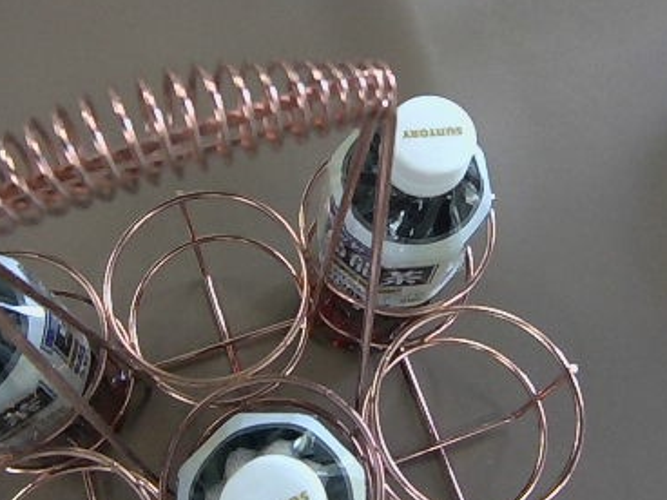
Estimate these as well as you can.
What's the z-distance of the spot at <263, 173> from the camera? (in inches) Roughly 19.8 in.
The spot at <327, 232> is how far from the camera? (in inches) Depth: 13.1 in.
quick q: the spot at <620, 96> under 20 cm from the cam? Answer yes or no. no
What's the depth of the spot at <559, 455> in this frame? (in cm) Somewhere near 45.0 cm.
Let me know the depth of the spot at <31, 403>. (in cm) I'd estimate 29.5 cm.
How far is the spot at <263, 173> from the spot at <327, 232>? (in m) Looks like 0.178 m.
